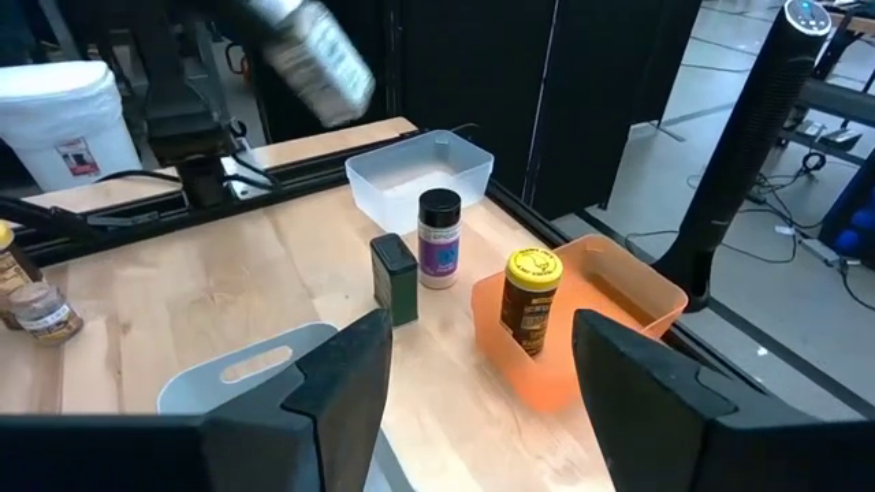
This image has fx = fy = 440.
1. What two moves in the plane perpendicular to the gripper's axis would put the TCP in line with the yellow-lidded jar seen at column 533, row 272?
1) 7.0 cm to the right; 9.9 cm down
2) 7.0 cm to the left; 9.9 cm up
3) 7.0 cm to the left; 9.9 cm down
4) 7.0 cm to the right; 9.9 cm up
1)
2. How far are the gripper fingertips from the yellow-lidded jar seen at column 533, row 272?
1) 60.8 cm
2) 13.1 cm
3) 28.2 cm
3)
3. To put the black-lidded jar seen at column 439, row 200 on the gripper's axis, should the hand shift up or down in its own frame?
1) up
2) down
2)
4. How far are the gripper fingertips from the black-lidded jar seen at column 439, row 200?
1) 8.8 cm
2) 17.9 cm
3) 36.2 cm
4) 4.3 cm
3)
